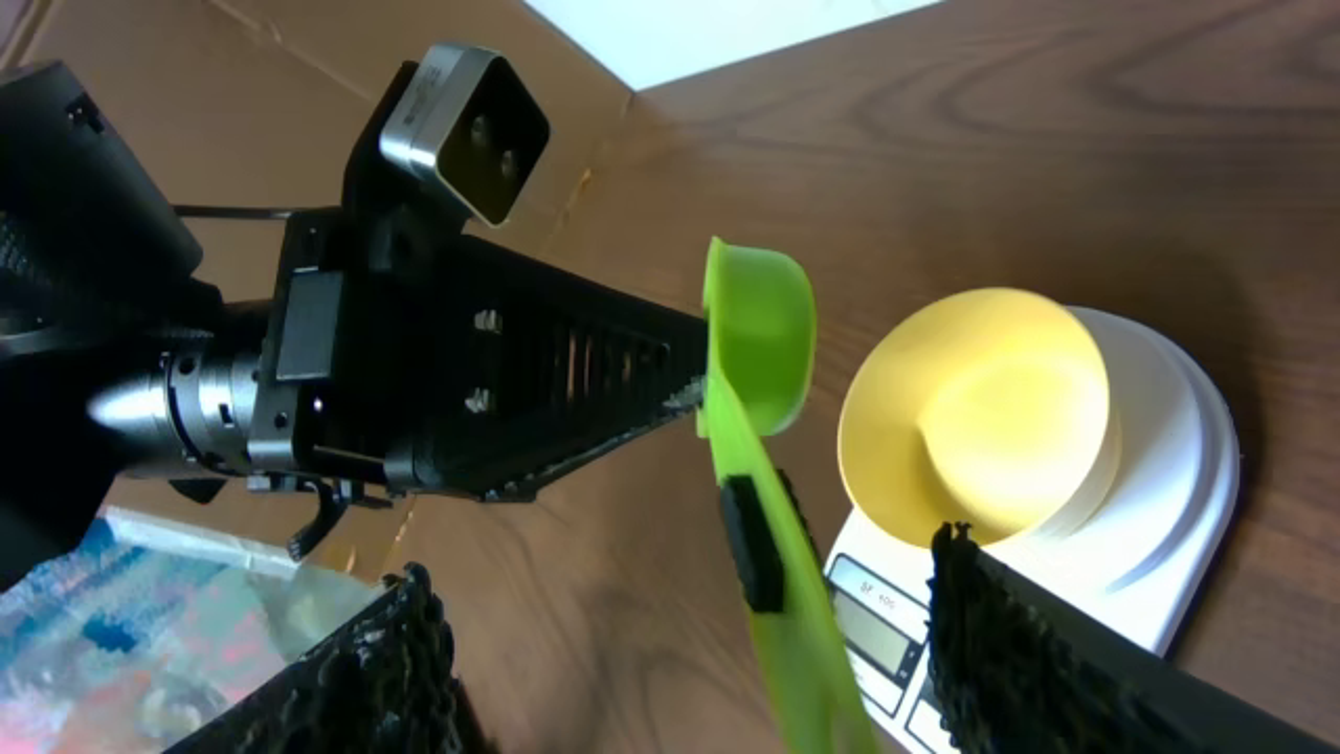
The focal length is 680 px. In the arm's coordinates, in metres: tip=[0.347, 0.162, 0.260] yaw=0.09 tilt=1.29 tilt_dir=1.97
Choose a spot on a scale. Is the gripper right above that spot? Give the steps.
Scale: at (1123, 566)
Going straight down, the gripper lands: below the picture
Error right in the picture ≈ 0.014 m
Error up in the picture ≈ 0.082 m
Picture right, in the arm's axes = (cos(yaw), sin(yaw)) = (cos(0.09), sin(0.09)) = (0.996, 0.090)
Picture up, in the arm's axes = (-sin(yaw), cos(yaw)) = (-0.090, 0.996)
Move = error right · picture right + error up · picture up = 0.014 · (0.996, 0.090) + 0.082 · (-0.090, 0.996) = (0.007, 0.083) m
Target = tip + move = (0.347, 0.162) + (0.007, 0.083) = (0.354, 0.245) m
Length of the move = √(0.007² + 0.083²) = 0.083 m
Lined up (within 0.02 m)? 0.083 ≥ 0.02, so no
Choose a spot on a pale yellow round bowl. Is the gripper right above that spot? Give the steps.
Pale yellow round bowl: at (978, 430)
Going straight down, the gripper lands: below the picture
Error right in the picture ≈ -0.015 m
Error up in the picture ≈ 0.157 m
Picture right, in the arm's axes = (cos(yaw), sin(yaw)) = (cos(0.09), sin(0.09)) = (0.996, 0.090)
Picture up, in the arm's axes = (-sin(yaw), cos(yaw)) = (-0.090, 0.996)
Move = error right · picture right + error up · picture up = -0.015 · (0.996, 0.090) + 0.157 · (-0.090, 0.996) = (-0.029, 0.155) m
Target = tip + move = (0.347, 0.162) + (-0.029, 0.155) = (0.318, 0.317) m
Length of the move = √((-0.029)² + 0.155²) = 0.158 m
Lined up (within 0.02 m)? 0.158 ≥ 0.02, so no
